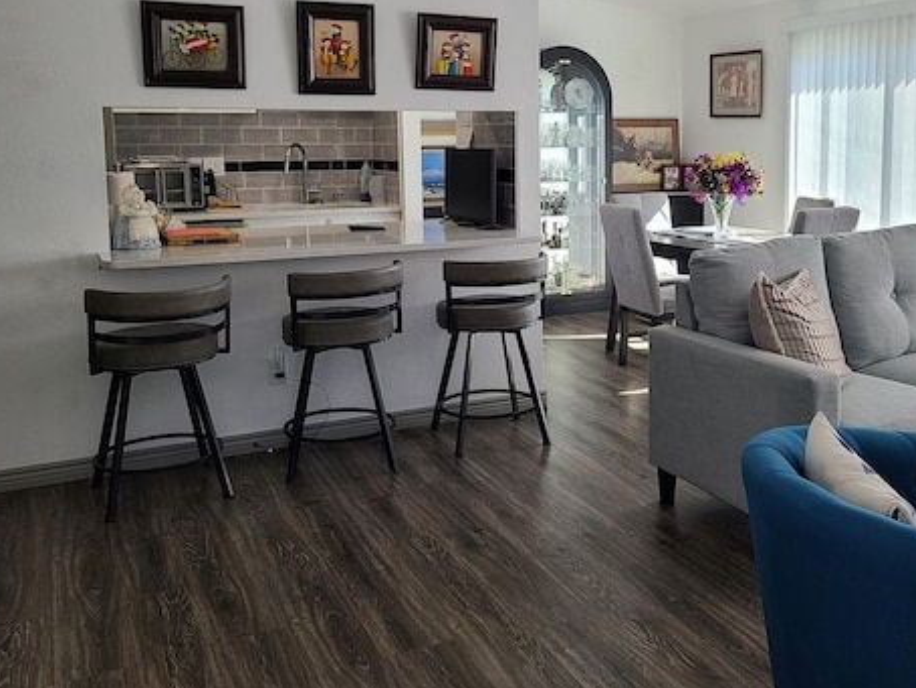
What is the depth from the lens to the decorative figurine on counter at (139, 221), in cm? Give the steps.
Edges: (133, 184), (133, 250)
Real span across the view ≈ 27.2 cm
Apparent span = 250 - 184 = 66 px
Focal length ≈ 990 px
Distance from the camera = focal length * real span / apparent span = 990 * 27.2 / 66 = 408.0 cm
